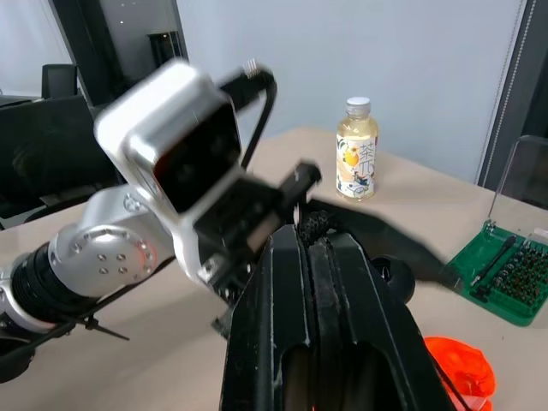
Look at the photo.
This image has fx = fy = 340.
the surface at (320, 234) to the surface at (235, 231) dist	2.4 in
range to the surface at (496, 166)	26.8 in
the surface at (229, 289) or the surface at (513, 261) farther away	the surface at (513, 261)
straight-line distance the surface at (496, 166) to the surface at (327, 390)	30.6 in
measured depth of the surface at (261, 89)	6.3 in
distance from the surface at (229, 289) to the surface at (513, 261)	15.7 in
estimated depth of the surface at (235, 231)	5.8 in
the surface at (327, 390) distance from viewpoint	2.4 in
